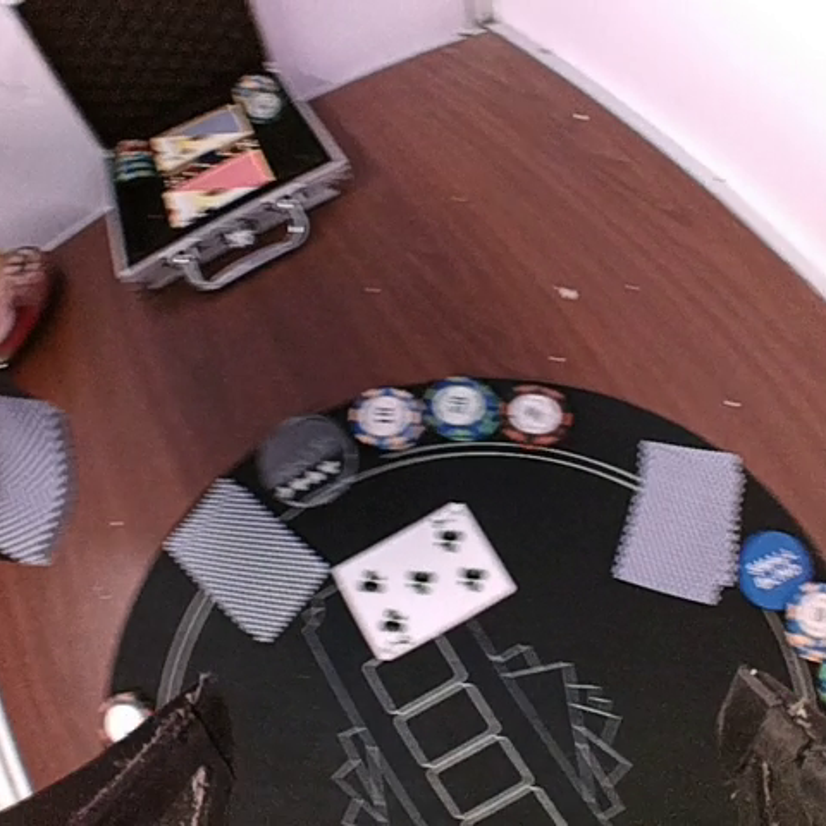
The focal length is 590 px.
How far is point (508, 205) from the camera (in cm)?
44.8
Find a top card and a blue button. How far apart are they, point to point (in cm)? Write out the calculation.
Top card: pixel (436, 575), depth: about 32.6 cm
Blue button: pixel (776, 563), depth: about 31.1 cm
Gap in the image plane: about 20.4 cm
Depth gap = 32.6 - 31.1 = 1.5 cm
Total distance = sqrt(gap in the image plane^2 + depth gap^2) = sqrt(20.4^2 + 1.5^2) = 20.5 cm
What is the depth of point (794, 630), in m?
0.288
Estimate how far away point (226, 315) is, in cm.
41.8
